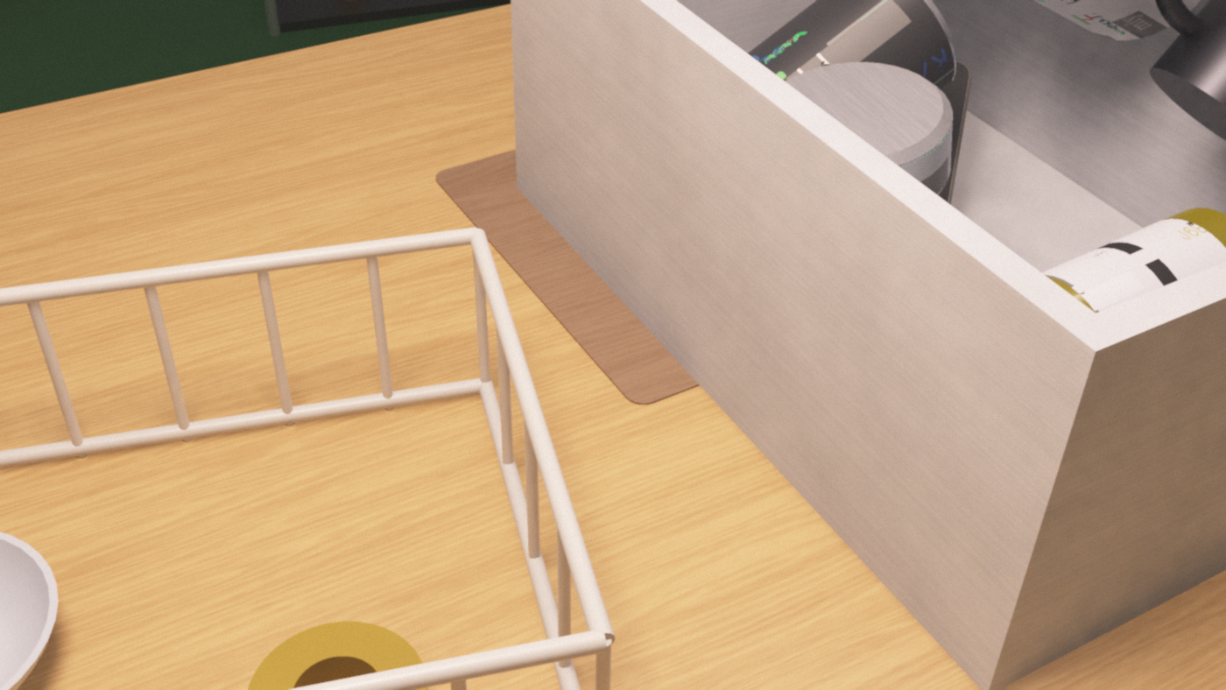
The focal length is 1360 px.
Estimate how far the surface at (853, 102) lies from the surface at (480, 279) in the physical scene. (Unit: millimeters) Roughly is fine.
180 mm
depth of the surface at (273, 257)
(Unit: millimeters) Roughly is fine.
568 mm
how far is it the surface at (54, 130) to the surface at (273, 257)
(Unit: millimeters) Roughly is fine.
337 mm
